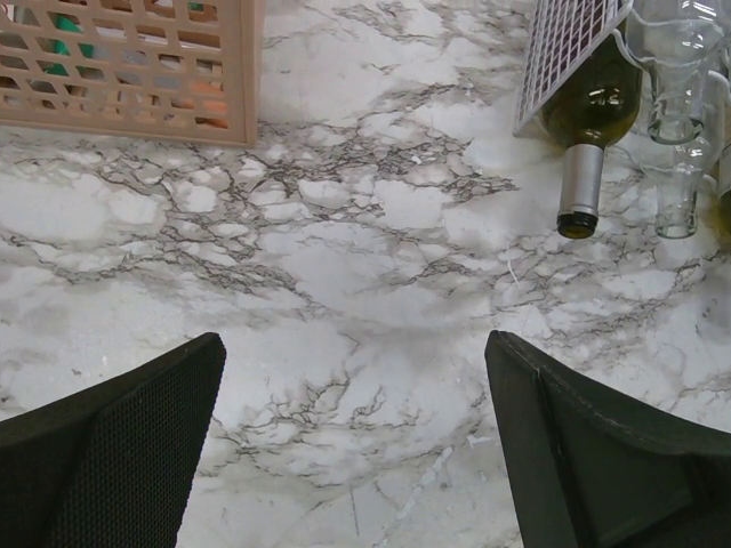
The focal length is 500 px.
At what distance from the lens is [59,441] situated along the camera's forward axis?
0.07m

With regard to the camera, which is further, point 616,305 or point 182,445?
point 616,305

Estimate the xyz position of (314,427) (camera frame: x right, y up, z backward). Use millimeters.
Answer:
(-34, -104, -335)

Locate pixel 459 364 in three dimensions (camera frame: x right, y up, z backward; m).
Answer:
(0.071, -0.068, -0.367)

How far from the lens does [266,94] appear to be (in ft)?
1.29

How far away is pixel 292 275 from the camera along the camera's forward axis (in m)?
0.36

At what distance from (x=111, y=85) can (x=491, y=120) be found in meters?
0.29

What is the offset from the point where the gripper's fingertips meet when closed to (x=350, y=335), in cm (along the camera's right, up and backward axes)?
(-0.7, -2.3, -20.7)

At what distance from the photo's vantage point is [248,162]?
0.38m

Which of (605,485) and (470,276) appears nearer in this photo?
(605,485)

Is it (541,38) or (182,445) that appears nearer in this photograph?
(182,445)

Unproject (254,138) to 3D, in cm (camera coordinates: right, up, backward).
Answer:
(-8.1, 9.8, -36.2)

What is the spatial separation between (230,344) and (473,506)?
20.4cm

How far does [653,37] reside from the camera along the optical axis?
0.30 meters

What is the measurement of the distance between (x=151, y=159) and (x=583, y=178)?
1.043 ft

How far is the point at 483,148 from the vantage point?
42.2 cm

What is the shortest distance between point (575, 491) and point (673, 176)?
15.82 inches

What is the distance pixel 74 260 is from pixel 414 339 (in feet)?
0.78

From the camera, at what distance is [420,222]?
0.39 m

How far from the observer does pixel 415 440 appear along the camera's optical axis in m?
0.35

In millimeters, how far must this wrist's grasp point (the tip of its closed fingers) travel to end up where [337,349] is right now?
206

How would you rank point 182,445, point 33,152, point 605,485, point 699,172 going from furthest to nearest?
1. point 699,172
2. point 33,152
3. point 182,445
4. point 605,485

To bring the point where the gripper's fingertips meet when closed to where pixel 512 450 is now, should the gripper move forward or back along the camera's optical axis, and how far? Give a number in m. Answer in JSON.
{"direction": "back", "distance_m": 0.027}

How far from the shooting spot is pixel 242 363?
13.23 inches

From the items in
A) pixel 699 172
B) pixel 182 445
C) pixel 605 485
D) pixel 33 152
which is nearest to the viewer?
pixel 605 485

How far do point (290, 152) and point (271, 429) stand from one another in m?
0.20

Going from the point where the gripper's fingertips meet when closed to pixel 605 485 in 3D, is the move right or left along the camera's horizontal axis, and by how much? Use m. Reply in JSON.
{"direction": "right", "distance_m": 0.040}
